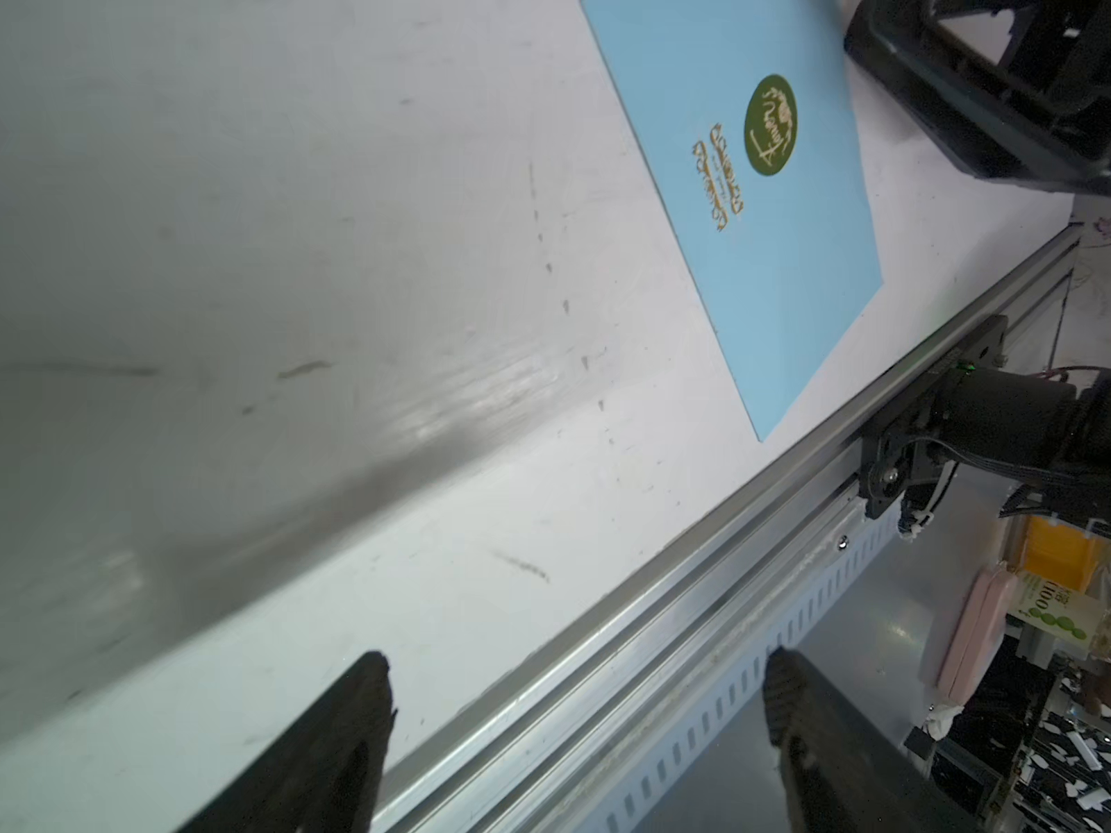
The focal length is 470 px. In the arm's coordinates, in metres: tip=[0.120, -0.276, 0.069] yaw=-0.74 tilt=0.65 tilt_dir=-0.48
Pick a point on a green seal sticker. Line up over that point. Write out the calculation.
Green seal sticker: pixel (771, 111)
Spot straight below the gripper: (474, 538)
Offset right in the picture ≈ 0.122 m
Offset up in the picture ≈ 0.121 m
Picture right, in the arm's axes = (cos(yaw), sin(yaw)) = (cos(-0.74), sin(-0.74)) = (0.738, -0.674)
Picture up, in the arm's axes = (-sin(yaw), cos(yaw)) = (0.674, 0.738)
Move = offset right × picture right + offset up × picture up = 0.122 × (0.738, -0.674) + 0.121 × (0.674, 0.738) = (0.172, 0.007) m
New position = tip + move = (0.120, -0.276) + (0.172, 0.007) = (0.292, -0.269) m
Distance to move = √(0.172² + 0.007²) = 0.172 m
Lined up before moving (within 0.02 m)? 0.172 ≥ 0.02, so no
